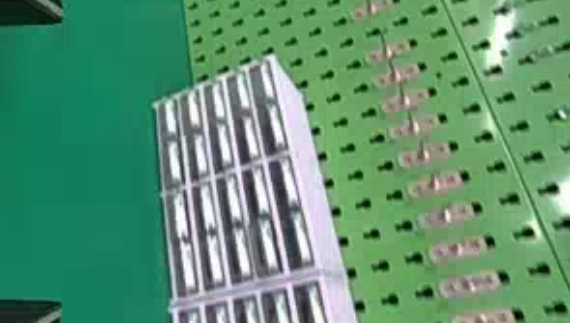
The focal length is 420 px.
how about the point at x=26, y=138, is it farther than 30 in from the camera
No.

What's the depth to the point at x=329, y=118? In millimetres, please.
Around 745 mm.

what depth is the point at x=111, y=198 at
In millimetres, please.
Around 522 mm.

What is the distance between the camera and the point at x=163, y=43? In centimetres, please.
Around 79.8 cm.

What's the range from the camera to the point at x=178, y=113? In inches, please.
Around 26.0 in.

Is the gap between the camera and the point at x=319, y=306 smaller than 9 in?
No.

